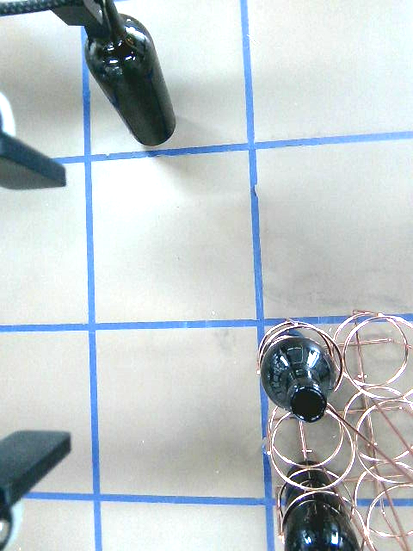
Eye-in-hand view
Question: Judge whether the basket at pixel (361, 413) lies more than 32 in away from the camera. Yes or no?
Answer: no

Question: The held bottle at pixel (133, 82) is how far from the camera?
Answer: approximately 16.3 in

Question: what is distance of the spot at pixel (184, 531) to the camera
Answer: approximately 21.3 in

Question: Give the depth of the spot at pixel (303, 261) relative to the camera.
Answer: approximately 21.2 in

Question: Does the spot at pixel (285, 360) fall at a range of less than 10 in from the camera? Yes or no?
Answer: no

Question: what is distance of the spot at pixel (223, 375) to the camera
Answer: approximately 21.4 in

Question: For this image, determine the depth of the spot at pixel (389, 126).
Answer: approximately 21.0 in

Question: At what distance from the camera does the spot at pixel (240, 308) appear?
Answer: approximately 21.5 in

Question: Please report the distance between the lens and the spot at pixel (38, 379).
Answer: approximately 22.7 in

